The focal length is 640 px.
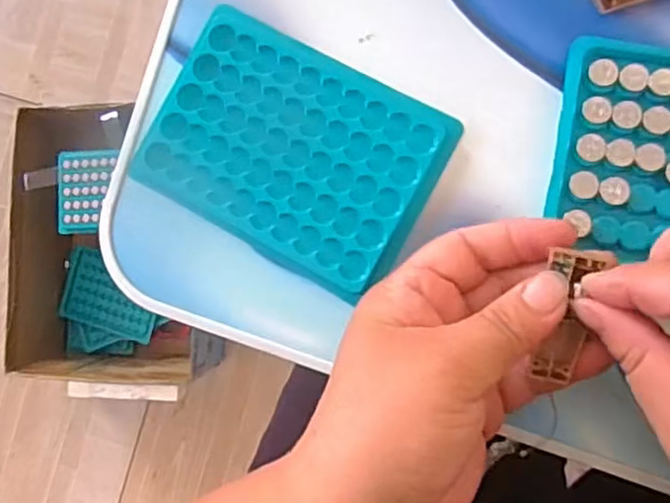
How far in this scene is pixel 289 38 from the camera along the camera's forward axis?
0.290m

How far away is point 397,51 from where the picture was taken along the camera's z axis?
287mm

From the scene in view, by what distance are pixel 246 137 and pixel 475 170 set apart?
4.11 inches

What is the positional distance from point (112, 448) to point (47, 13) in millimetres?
594

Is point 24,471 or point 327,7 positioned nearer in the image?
point 327,7

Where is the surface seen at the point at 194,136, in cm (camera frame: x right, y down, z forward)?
(-6.5, -5.3, 29.1)

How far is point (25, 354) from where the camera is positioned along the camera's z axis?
758 millimetres

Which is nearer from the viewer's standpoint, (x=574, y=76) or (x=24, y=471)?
(x=574, y=76)

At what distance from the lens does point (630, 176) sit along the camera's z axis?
26.4cm

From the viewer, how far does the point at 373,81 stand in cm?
28.5

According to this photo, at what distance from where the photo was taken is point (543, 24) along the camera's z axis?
10.97 inches

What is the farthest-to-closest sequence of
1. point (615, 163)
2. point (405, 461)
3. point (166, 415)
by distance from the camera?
point (166, 415) → point (615, 163) → point (405, 461)

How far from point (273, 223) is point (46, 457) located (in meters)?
0.748

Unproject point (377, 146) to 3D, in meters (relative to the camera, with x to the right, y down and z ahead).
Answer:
(0.019, -0.047, 0.282)

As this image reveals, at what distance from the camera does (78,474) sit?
878mm

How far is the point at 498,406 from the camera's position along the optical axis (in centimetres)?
26.9

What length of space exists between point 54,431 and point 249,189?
2.392 ft

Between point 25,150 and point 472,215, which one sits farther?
point 25,150

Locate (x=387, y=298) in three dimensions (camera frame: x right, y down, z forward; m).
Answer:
(0.019, 0.017, 0.244)

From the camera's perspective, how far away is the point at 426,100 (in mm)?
287

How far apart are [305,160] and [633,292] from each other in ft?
0.469

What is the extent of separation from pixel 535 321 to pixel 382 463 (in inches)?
2.86

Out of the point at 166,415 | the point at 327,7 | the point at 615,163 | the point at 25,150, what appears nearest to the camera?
the point at 615,163
